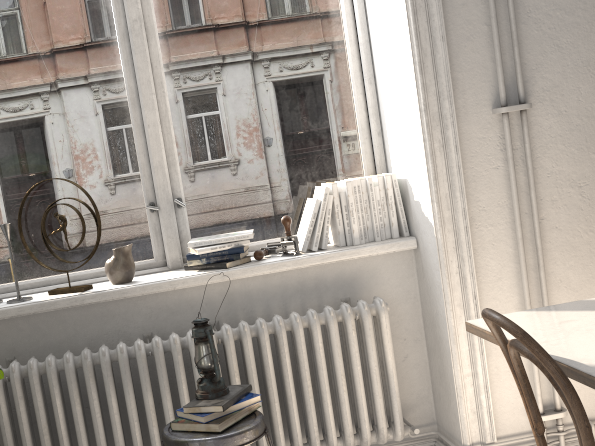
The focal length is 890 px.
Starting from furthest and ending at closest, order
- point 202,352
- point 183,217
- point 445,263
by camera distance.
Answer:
point 183,217, point 445,263, point 202,352

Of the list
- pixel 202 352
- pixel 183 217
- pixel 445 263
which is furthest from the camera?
pixel 183 217

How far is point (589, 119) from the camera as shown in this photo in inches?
127

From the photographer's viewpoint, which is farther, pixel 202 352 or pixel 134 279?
pixel 134 279

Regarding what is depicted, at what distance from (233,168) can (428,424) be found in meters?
1.26

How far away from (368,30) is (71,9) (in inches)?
45.4

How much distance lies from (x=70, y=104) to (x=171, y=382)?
1.13 m

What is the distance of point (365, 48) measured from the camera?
3.54 metres

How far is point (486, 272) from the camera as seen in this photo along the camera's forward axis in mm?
3193

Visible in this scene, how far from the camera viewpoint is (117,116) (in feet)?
11.2

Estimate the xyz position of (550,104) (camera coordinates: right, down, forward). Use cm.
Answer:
(88, -41, 320)

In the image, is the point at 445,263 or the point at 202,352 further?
the point at 445,263

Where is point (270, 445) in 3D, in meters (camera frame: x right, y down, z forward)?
(-0.08, 0.70, 2.76)

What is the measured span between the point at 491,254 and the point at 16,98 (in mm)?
1854

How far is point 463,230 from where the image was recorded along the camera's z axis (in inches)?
123

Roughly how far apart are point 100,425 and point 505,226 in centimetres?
159

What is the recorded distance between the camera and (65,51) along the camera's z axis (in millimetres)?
3361

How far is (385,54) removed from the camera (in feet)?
11.1

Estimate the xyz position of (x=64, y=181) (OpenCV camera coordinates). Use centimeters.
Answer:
(-90, -16, 339)

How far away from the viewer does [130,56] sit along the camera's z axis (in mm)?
3391

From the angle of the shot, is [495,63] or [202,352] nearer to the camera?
[202,352]

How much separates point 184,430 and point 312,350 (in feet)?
2.31

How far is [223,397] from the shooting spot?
9.11 feet
